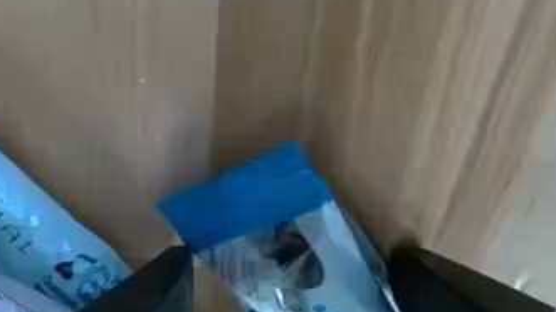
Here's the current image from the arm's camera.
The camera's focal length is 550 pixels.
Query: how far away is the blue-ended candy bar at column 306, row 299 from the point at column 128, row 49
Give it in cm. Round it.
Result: roughly 5cm
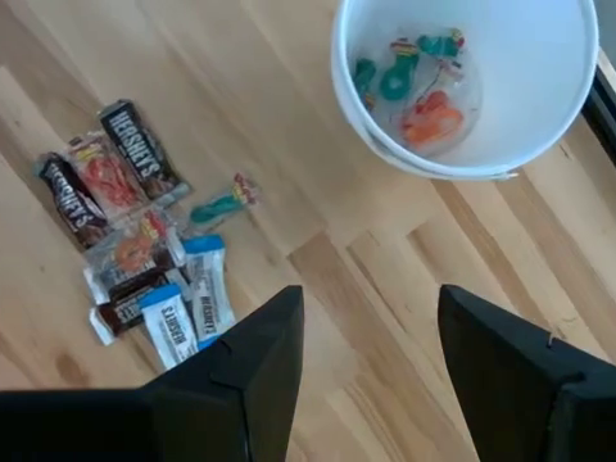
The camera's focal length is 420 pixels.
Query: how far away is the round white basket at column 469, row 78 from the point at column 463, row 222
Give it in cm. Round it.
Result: roughly 12cm
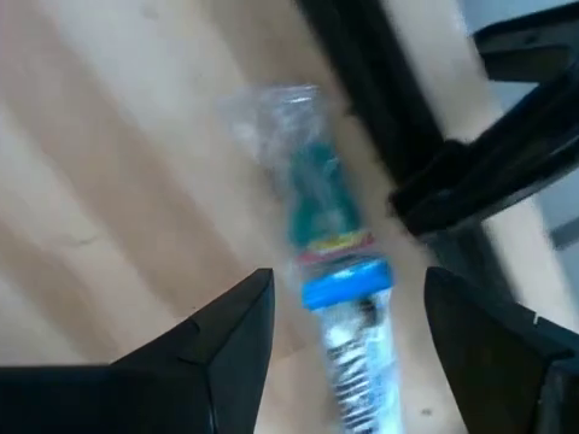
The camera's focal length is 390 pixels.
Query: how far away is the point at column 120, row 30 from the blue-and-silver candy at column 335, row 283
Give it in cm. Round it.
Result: roughly 11cm
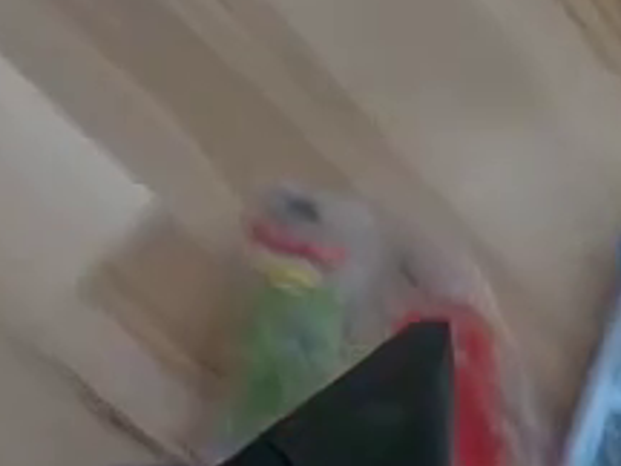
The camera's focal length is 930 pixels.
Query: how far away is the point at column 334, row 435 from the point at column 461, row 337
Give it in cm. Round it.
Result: roughly 16cm
